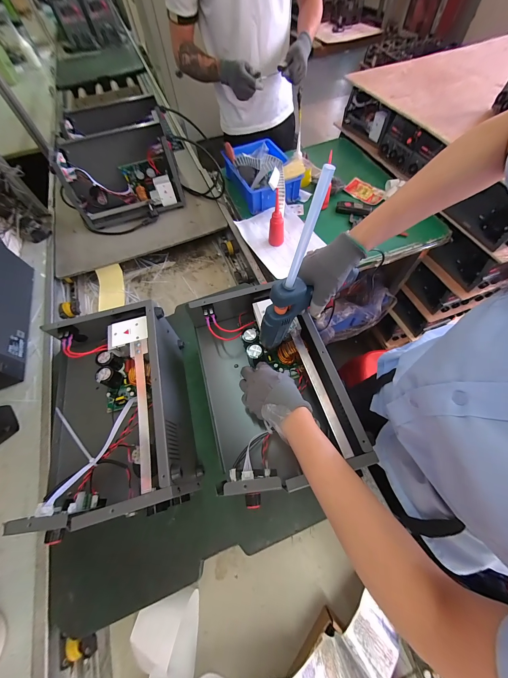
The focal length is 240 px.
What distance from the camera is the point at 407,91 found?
3.157 feet

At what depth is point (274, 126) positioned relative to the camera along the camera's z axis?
1061mm

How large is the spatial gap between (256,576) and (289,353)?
1.496 ft

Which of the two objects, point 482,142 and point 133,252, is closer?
point 482,142

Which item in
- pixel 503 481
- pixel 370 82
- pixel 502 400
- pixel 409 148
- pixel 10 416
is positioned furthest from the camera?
pixel 370 82

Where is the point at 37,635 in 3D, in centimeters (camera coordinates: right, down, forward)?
(-36.2, 49.5, 40.2)

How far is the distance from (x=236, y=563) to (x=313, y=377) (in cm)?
43.6

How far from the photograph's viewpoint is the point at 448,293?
95.2 cm

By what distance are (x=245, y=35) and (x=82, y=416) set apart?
4.227 ft

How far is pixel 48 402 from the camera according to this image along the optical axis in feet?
1.96

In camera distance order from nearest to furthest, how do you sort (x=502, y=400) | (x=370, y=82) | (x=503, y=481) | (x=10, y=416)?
(x=503, y=481) → (x=502, y=400) → (x=10, y=416) → (x=370, y=82)

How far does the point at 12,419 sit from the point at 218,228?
79.7cm

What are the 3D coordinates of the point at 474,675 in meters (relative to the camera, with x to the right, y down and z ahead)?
(0.159, 0.243, 0.175)

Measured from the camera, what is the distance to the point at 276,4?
0.79 metres

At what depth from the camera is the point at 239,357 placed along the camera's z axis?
57.2 centimetres

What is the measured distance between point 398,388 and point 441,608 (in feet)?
0.65

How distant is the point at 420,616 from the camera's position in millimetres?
201

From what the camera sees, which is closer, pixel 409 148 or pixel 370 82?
pixel 409 148

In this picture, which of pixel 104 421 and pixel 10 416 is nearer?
pixel 104 421

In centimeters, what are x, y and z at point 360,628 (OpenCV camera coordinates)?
(17.8, 48.6, 40.7)

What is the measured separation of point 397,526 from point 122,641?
0.60 meters

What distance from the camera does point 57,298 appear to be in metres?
0.80

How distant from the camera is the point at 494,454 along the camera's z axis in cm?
18.0
